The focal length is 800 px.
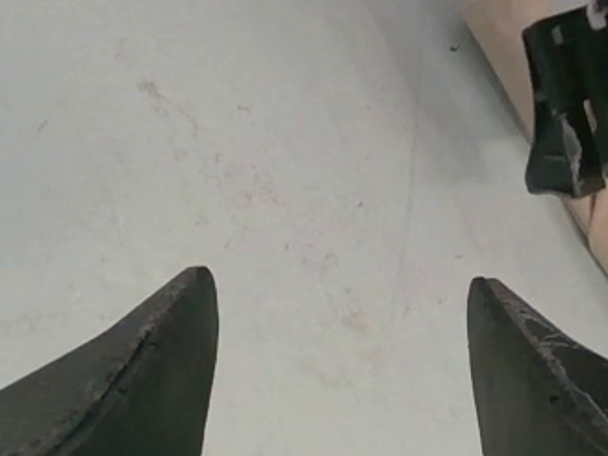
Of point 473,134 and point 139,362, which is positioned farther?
point 473,134

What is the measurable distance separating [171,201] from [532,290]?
25.3 cm

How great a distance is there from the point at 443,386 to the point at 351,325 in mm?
69

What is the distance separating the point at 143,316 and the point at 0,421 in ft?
0.120

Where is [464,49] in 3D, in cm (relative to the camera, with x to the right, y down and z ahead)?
(11.7, -13.0, 57.0)

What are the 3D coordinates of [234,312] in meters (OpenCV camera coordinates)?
(-0.036, 0.044, 0.419)

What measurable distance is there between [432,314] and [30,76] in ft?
0.859

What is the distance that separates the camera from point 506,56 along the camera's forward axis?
55.2cm

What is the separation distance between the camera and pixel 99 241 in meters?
0.395

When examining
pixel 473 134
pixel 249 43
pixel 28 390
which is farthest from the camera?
pixel 473 134

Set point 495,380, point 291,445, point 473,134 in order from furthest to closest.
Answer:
point 473,134 → point 291,445 → point 495,380

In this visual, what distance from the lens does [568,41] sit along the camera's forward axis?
16.27 inches

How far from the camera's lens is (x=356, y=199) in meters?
0.480

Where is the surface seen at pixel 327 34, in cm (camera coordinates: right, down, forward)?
(1.5, -12.5, 50.9)

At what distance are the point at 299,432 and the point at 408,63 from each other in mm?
260

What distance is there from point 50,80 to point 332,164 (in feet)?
0.545

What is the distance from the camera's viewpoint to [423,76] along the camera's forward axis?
540 mm

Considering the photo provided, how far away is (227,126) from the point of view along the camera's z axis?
0.451 m

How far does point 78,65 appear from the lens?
0.419 meters

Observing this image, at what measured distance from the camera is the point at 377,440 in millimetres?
436

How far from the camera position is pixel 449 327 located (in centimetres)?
48.4

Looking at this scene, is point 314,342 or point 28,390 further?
point 314,342

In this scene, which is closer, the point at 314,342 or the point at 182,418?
the point at 182,418
